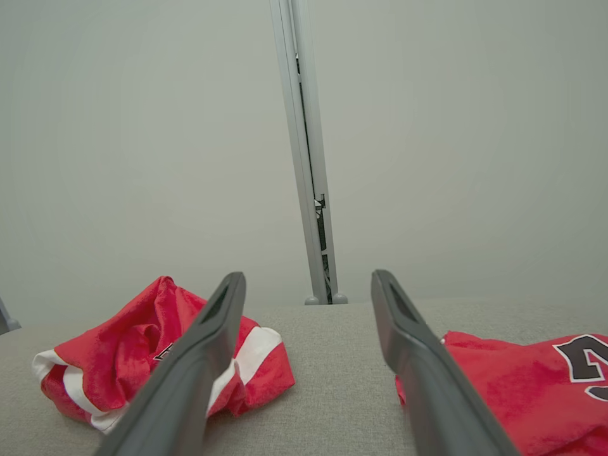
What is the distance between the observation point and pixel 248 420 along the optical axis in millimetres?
287

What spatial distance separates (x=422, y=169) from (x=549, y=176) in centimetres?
25.8

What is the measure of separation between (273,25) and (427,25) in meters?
0.307

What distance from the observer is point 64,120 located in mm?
749

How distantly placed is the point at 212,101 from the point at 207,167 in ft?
0.484

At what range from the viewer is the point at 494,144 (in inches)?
25.49

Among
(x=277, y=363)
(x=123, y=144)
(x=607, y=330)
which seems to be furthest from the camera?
(x=123, y=144)

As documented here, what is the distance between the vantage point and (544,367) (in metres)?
0.258

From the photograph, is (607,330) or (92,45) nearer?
(607,330)

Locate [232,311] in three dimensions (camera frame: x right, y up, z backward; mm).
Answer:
(-20, -24, -89)

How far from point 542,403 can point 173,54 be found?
82.4 cm

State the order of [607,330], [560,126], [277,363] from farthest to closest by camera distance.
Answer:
[560,126]
[607,330]
[277,363]

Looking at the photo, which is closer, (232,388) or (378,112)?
(232,388)

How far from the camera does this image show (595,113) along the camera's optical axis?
0.600 metres

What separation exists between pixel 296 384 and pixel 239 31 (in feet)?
2.207

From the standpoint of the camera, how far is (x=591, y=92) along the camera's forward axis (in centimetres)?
59.1

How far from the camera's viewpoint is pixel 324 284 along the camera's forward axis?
0.797 m

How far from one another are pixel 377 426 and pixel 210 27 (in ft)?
2.479

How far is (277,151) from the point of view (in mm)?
712

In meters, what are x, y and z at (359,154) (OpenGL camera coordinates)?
(0.123, 0.162, -0.698)

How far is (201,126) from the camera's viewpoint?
71.6cm

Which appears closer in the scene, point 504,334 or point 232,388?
point 232,388

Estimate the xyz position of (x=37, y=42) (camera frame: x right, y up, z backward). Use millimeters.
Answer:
(-622, 433, -702)
